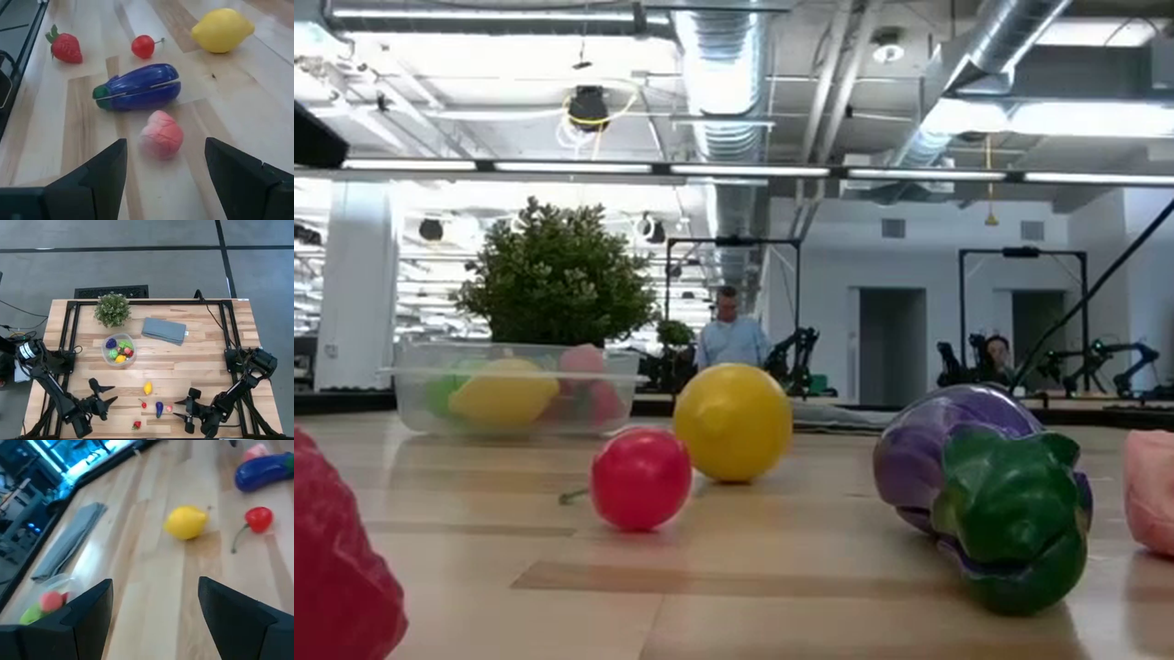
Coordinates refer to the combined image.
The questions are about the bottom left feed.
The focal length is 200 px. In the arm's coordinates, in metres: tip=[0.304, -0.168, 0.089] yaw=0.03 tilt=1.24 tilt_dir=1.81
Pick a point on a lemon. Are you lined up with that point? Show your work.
Lemon: at (186, 522)
Spot straight below the gripper: (214, 652)
Error right in the image ~ 0.016 m, ignoring height (the point only appears left of the landing spot because of the viewpoint)
Error up in the image ~ 0.142 m
Image right, in the arm's axes = (cos(yaw), sin(yaw)) = (cos(0.03), sin(0.03)) = (1.000, 0.030)
Image up, in the arm's axes = (-sin(yaw), cos(yaw)) = (-0.030, 1.000)
Move = error right * image right + error up * image up = 0.016 * (1.000, 0.030) + 0.142 * (-0.030, 1.000) = (0.012, 0.142) m
Target = tip + move = (0.304, -0.168) + (0.012, 0.142) = (0.316, -0.026) m
Distance to move = sqrt(0.012**2 + 0.142**2) = 0.143 m
Lined up (within 0.02 m)? 0.143 >= 0.02, so no
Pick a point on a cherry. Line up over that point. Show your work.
Cherry: at (257, 517)
Spot straight below the gripper: (214, 652)
Error right in the image ~ 0.086 m
Error up in the image ~ 0.109 m
Image right, in the arm's axes = (cos(yaw), sin(yaw)) = (cos(0.03), sin(0.03)) = (1.000, 0.030)
Image up, in the arm's axes = (-sin(yaw), cos(yaw)) = (-0.030, 1.000)
Move = error right * image right + error up * image up = 0.086 * (1.000, 0.030) + 0.109 * (-0.030, 1.000) = (0.083, 0.112) m
Target = tip + move = (0.304, -0.168) + (0.083, 0.112) = (0.387, -0.056) m
Distance to move = sqrt(0.083**2 + 0.112**2) = 0.139 m
Already lined up (within 0.02 m)? 0.139 >= 0.02, so no
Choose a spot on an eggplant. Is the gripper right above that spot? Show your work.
Eggplant: at (271, 472)
Spot straight below the gripper: (214, 652)
Error right in the image ~ 0.128 m
Error up in the image ~ 0.166 m
Image right, in the arm's axes = (cos(yaw), sin(yaw)) = (cos(0.03), sin(0.03)) = (1.000, 0.030)
Image up, in the arm's axes = (-sin(yaw), cos(yaw)) = (-0.030, 1.000)
Move = error right * image right + error up * image up = 0.128 * (1.000, 0.030) + 0.166 * (-0.030, 1.000) = (0.123, 0.170) m
Target = tip + move = (0.304, -0.168) + (0.123, 0.170) = (0.427, 0.002) m
Distance to move = sqrt(0.123**2 + 0.170**2) = 0.210 m
Lined up (within 0.02 m)? 0.210 >= 0.02, so no
